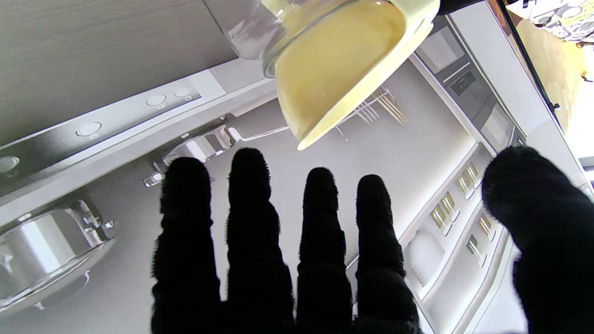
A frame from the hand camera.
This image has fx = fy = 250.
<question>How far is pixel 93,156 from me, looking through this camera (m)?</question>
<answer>0.368</answer>
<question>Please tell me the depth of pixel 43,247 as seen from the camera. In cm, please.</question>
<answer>32.3</answer>
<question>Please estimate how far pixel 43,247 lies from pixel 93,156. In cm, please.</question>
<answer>13.2</answer>
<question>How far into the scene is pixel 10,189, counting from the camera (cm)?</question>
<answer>32.5</answer>
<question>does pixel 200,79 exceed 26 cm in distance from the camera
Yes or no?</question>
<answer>yes</answer>
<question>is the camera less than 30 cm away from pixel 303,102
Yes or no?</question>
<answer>yes</answer>
